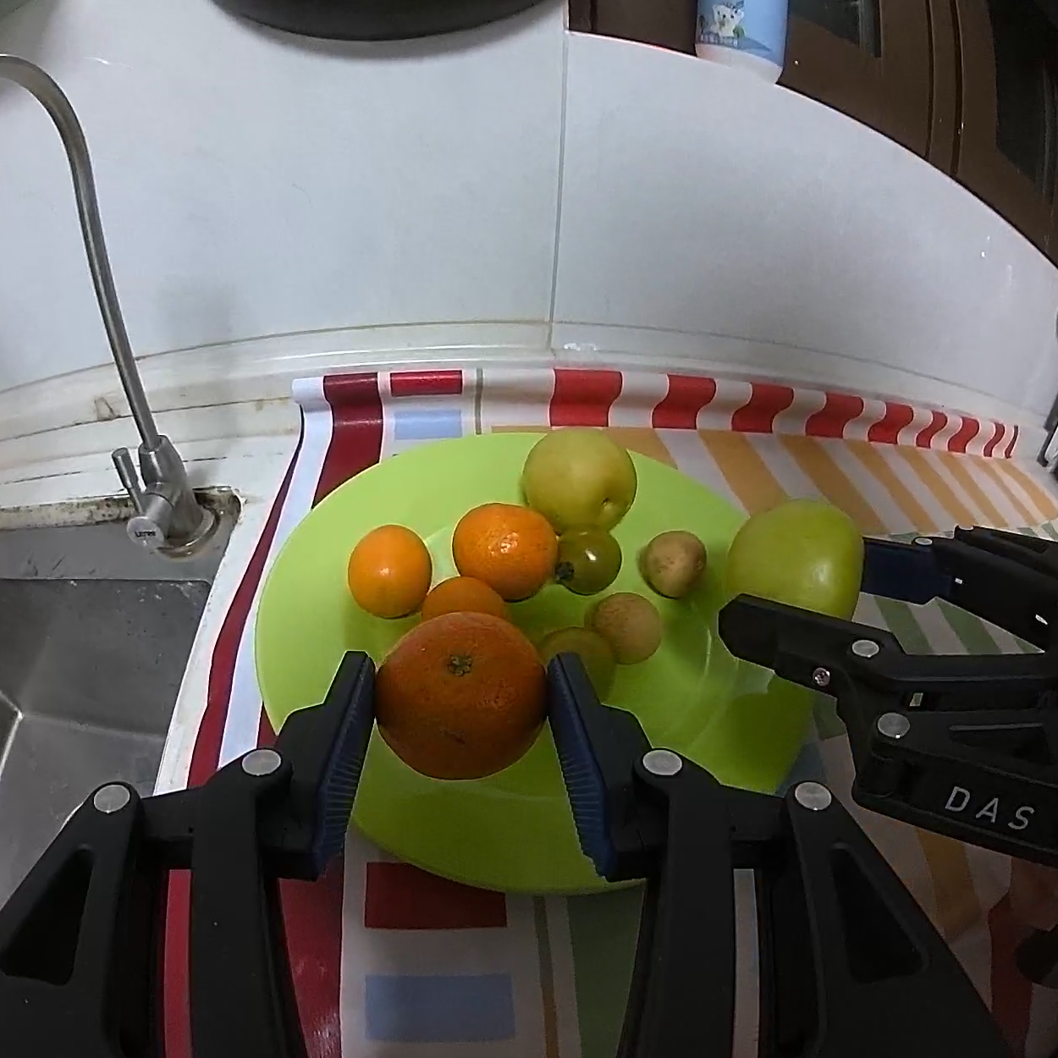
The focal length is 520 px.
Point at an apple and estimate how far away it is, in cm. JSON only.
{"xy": [576, 471], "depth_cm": 21.1}
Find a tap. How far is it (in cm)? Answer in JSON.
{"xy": [168, 513], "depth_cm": 23.4}
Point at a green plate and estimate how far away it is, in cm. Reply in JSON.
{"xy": [501, 830], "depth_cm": 13.1}
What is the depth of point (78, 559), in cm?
25.5
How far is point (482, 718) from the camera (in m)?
0.103
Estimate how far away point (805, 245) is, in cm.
25.1
